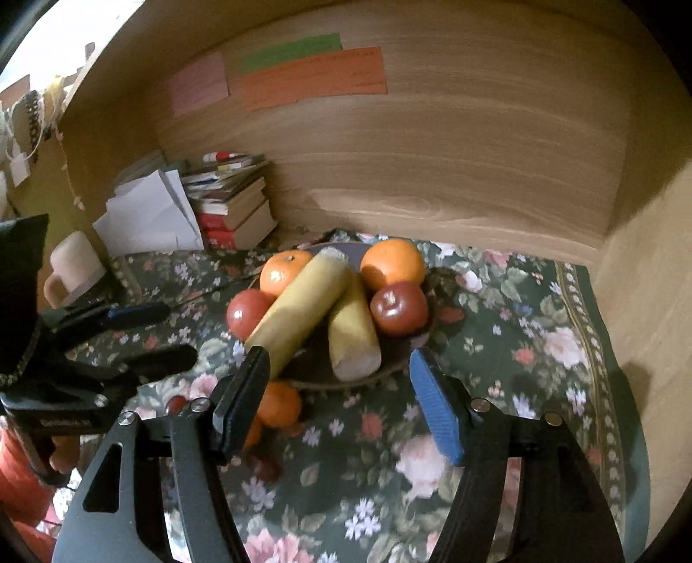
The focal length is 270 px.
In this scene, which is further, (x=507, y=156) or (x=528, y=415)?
(x=507, y=156)

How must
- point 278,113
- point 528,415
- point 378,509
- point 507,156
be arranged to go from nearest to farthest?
point 378,509 < point 528,415 < point 507,156 < point 278,113

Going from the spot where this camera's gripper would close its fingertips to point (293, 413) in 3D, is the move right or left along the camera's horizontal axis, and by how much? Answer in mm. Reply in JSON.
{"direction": "left", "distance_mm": 33}

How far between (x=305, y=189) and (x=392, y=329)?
263 mm

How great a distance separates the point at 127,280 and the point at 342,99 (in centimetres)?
41.7

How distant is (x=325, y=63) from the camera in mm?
240

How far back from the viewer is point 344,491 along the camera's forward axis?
5.42 inches

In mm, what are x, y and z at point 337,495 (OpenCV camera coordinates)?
(-1, 135, 136)

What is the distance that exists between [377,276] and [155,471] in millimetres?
224

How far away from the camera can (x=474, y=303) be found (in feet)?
0.84

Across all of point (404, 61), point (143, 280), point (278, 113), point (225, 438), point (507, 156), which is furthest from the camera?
point (143, 280)

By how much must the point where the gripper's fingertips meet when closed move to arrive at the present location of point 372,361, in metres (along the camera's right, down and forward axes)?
(0.023, 0.016, 0.054)

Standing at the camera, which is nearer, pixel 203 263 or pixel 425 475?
pixel 425 475

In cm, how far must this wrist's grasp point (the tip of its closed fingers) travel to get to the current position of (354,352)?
4.8

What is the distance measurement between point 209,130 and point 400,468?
51.1 cm

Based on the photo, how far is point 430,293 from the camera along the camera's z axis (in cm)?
24.7

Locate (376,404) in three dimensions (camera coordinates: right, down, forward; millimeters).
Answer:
(29, 89, 190)

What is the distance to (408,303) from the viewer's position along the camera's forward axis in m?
0.20

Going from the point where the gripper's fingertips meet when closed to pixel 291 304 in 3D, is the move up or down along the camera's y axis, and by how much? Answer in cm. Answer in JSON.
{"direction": "up", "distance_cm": 2.4}

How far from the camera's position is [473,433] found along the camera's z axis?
62 millimetres

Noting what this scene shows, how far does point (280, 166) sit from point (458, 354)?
13.51 inches

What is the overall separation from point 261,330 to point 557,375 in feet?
0.84

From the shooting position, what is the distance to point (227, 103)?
314 mm

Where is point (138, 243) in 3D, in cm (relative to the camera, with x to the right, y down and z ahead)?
(-33.8, -7.4, 35.6)

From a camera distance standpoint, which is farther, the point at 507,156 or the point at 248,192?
the point at 248,192

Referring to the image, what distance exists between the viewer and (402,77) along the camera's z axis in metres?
0.23

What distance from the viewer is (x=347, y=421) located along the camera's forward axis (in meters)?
0.18
